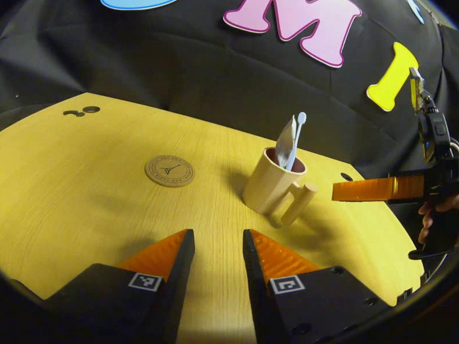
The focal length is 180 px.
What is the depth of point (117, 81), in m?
0.47
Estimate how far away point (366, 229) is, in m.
0.31
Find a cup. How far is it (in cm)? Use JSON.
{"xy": [271, 183], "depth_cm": 27.0}
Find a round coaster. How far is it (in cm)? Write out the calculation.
Pixel: (168, 171)
Endpoints: (145, 171), (194, 171)
Span in the image = 194 - 145 = 49 px
Real span: about 8.9 cm
Depth = focal length * real span / span in the image = 180 * 8.9 / 49 = 32.7 cm
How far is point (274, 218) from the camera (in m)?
0.29
